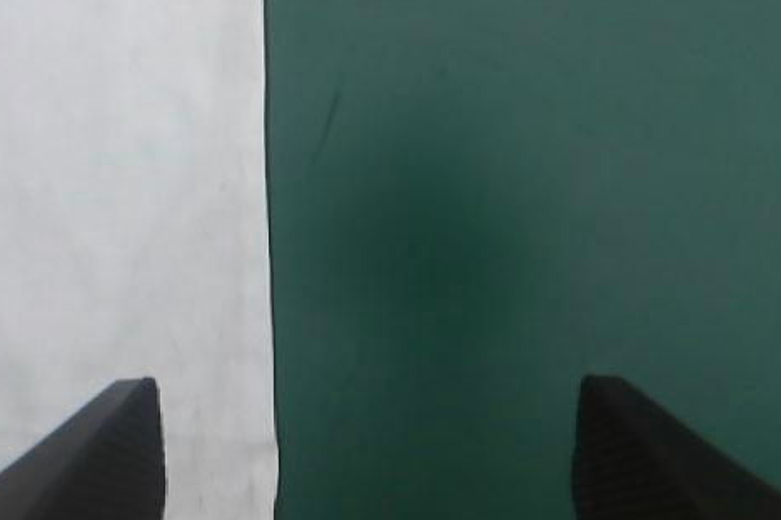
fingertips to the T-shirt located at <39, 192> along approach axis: 0.16 m
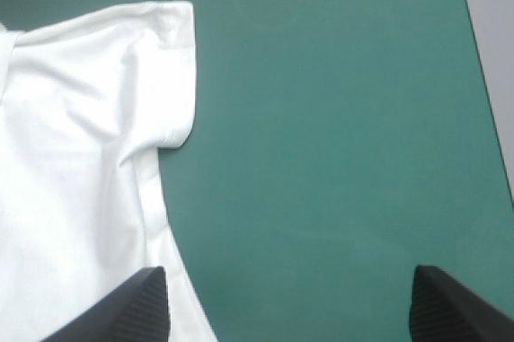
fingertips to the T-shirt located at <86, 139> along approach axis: 0.22 m
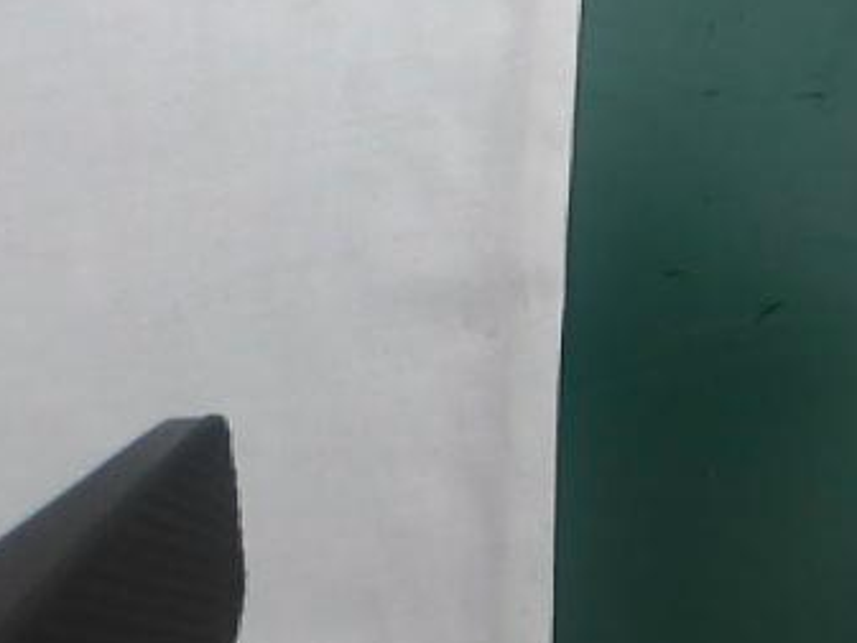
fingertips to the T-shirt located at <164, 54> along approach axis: 0.13 m
